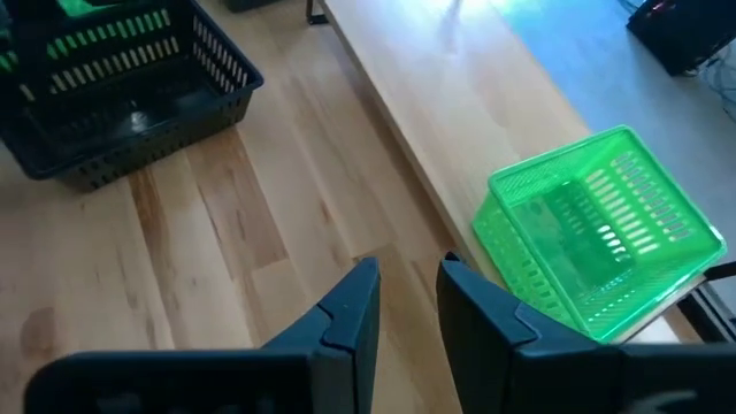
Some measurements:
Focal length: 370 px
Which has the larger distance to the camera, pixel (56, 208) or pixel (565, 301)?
pixel (56, 208)
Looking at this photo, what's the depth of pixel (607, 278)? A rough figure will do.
303 millimeters
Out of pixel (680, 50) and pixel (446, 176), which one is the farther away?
pixel (680, 50)
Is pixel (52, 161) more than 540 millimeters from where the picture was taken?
no
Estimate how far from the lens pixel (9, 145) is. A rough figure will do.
216 millimeters
